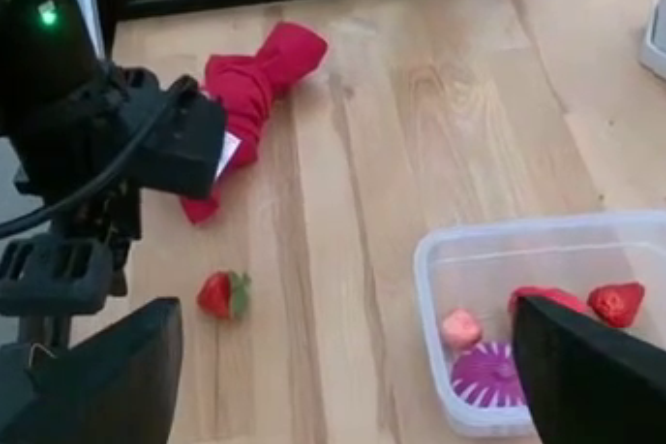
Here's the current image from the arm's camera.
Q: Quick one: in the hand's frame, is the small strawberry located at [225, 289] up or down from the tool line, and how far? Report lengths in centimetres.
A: 15.3 centimetres down.
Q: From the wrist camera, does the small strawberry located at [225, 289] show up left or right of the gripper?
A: Left!
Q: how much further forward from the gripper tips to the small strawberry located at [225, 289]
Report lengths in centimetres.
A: Roughly 30.7 centimetres.
